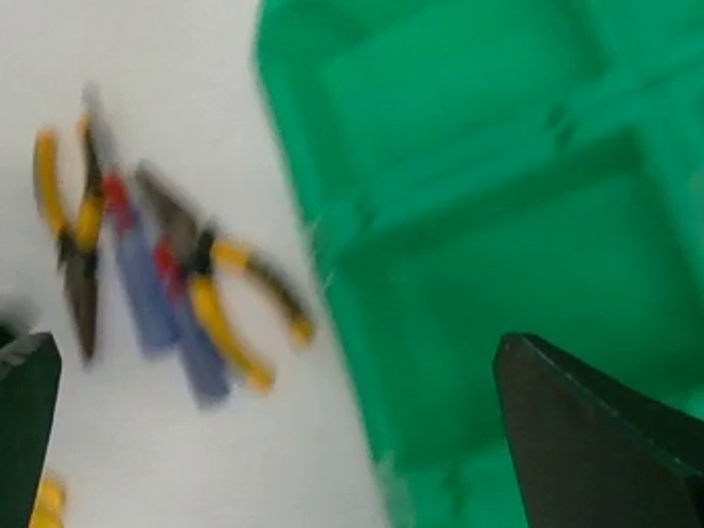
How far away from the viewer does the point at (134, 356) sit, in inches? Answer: Approximately 19.7 in
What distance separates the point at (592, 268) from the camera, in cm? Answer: Approximately 38.3 cm
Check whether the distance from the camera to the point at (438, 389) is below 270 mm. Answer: Nope
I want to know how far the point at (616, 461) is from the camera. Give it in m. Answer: Approximately 0.101 m
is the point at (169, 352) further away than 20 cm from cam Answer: Yep
